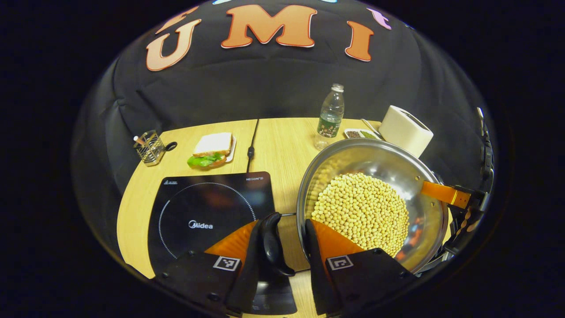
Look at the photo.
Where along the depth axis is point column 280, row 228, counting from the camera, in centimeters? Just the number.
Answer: 25.3
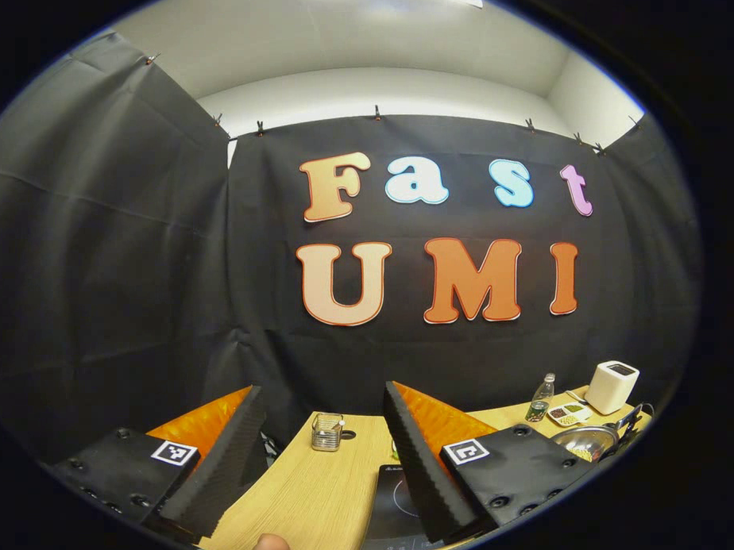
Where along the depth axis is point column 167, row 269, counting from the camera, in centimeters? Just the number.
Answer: 50.6
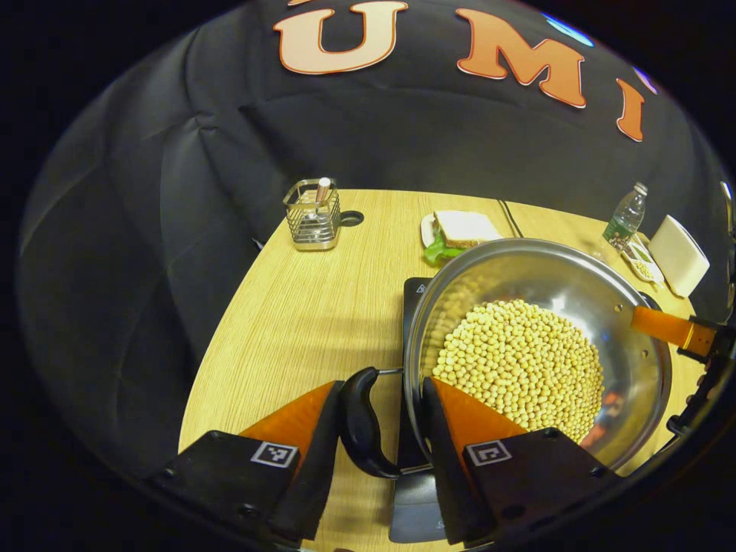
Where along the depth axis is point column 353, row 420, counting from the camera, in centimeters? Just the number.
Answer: 9.7
